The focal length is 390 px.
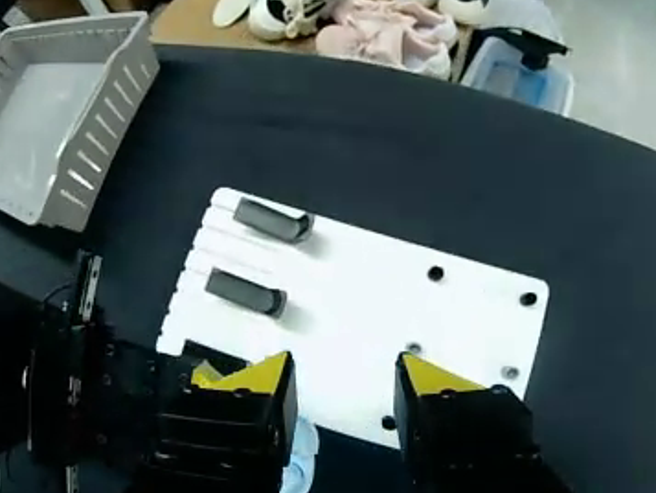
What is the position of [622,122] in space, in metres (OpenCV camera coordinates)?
(1.127, -0.450, 1.117)

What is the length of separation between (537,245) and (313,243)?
0.192 m

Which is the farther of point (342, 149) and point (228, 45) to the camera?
point (228, 45)

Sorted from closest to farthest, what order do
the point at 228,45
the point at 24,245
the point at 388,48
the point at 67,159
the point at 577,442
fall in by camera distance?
the point at 577,442
the point at 67,159
the point at 24,245
the point at 388,48
the point at 228,45

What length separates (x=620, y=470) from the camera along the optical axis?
9.35 inches

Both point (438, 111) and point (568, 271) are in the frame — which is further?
point (438, 111)

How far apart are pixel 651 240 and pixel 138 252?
19.69 inches

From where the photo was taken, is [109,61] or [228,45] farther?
[228,45]

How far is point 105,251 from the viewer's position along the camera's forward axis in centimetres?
34.1

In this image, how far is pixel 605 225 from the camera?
0.297 metres

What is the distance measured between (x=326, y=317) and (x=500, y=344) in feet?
0.457

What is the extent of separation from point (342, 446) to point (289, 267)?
0.150 m

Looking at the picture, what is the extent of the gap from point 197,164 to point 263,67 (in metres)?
0.128

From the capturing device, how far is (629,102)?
1.133 m

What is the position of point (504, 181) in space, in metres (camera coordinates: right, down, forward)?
(0.158, -0.056, 0.318)

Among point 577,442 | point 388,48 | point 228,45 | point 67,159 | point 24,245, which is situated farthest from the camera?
point 228,45

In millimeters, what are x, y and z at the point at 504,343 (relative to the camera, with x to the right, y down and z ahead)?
(137, 79, 277)

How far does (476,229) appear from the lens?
0.310 metres

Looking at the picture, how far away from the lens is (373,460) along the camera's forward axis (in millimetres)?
272

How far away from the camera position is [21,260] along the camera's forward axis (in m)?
0.352

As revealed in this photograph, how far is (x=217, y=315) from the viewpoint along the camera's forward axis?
12.06 inches

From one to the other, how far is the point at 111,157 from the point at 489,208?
382 millimetres

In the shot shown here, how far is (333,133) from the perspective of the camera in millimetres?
347
